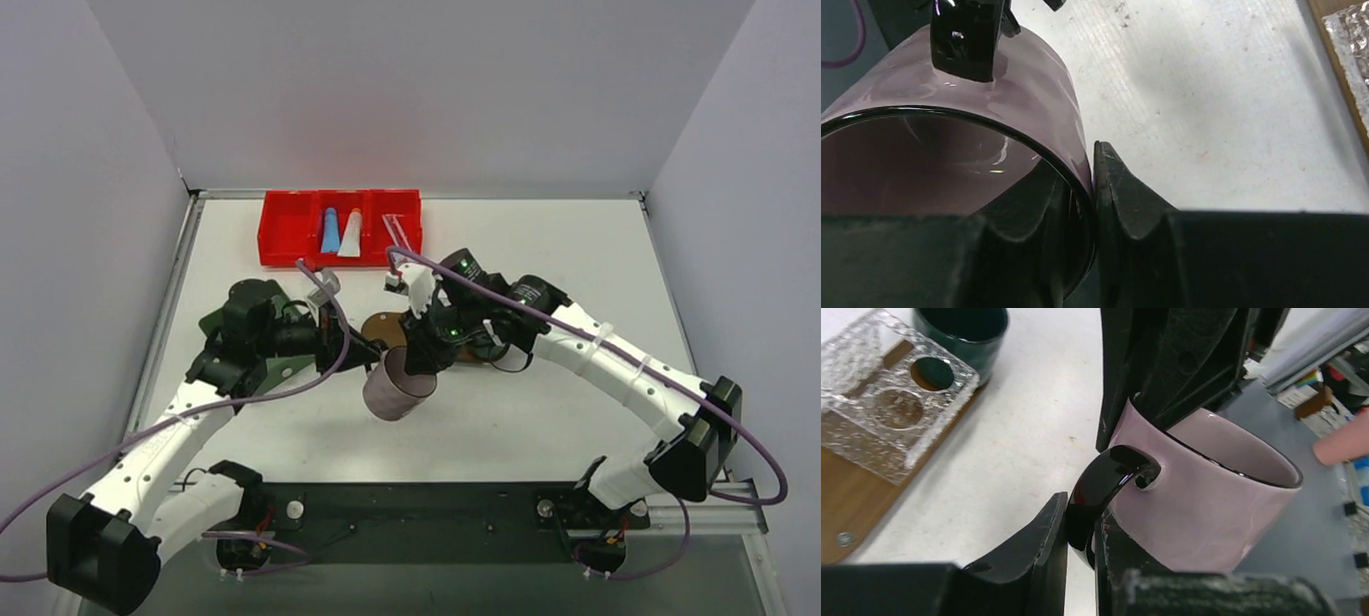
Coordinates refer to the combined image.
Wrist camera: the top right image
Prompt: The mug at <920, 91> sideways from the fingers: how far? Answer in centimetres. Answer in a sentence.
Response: Laterally, the mug at <920, 91> lies away from the gripper tips by 3.8cm to the left.

